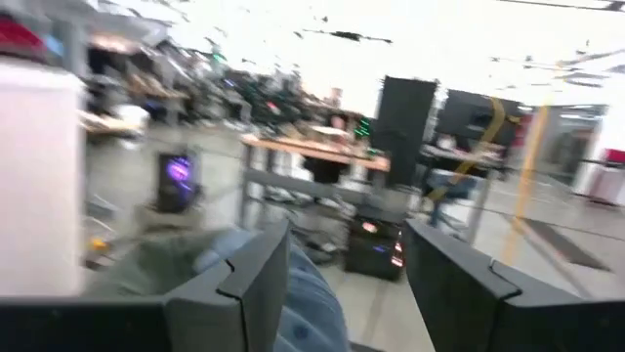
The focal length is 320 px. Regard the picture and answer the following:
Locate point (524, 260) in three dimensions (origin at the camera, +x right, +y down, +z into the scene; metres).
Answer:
(2.096, 0.823, 3.112)

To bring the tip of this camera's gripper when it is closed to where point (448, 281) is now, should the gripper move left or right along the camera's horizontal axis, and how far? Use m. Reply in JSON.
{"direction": "right", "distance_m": 0.022}

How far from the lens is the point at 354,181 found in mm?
2916

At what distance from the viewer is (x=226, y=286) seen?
2.44 inches

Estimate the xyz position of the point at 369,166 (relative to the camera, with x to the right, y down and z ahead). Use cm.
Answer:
(43.1, -8.5, 245.7)

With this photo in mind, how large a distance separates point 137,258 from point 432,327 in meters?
0.253

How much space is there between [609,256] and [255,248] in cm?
485.9

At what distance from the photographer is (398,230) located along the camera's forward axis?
2274 mm

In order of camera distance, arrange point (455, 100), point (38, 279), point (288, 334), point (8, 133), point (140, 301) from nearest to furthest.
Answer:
point (140, 301) → point (288, 334) → point (8, 133) → point (38, 279) → point (455, 100)

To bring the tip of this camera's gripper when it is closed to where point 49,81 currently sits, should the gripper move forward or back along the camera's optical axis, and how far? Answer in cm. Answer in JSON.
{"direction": "forward", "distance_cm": 15.9}

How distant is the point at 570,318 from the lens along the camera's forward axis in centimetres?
4.4

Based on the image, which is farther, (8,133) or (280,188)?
(280,188)

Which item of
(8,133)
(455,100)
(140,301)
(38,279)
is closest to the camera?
(140,301)

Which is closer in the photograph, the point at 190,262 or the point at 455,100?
the point at 190,262

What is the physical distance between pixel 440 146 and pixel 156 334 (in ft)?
9.440

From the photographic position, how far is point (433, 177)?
112.73 inches

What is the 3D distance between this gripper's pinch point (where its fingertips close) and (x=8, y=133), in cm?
29.1

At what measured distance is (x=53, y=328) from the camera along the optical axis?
3.6 cm

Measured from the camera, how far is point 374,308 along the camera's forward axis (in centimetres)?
206.6

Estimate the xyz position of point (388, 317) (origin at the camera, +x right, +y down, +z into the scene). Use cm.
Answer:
(47.2, 88.8, 200.4)

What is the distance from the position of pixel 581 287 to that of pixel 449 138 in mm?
1810

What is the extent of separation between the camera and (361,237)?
2.324 metres

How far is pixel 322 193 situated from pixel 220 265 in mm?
2612

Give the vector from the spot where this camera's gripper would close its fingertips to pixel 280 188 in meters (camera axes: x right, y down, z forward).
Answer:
(-0.301, 0.073, 2.654)

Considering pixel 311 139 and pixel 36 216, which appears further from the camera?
pixel 311 139

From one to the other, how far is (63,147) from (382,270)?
91.06 inches

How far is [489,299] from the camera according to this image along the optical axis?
0.061 meters
